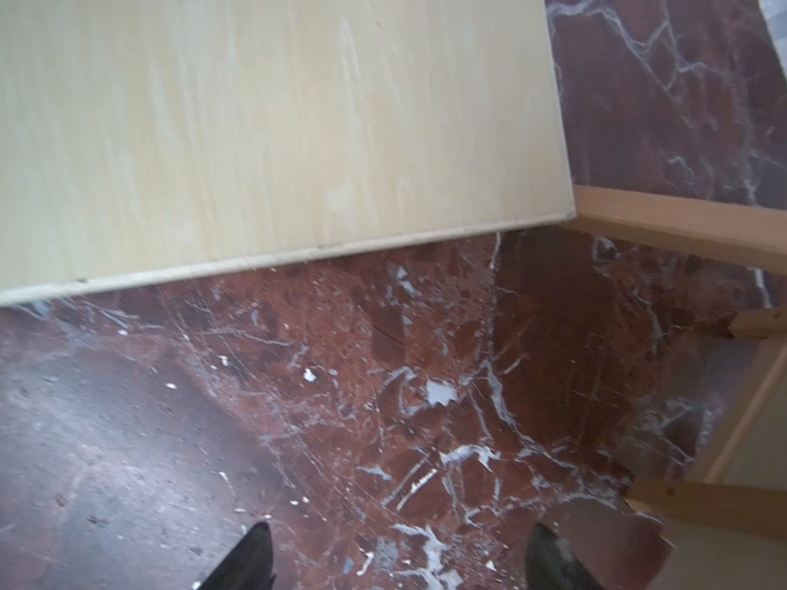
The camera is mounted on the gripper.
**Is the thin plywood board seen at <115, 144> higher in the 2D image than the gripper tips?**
Yes.

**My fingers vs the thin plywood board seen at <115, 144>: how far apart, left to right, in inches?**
Something like 3.8 inches to the left.

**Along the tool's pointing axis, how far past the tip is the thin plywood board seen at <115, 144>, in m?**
Close to 0.074 metres.

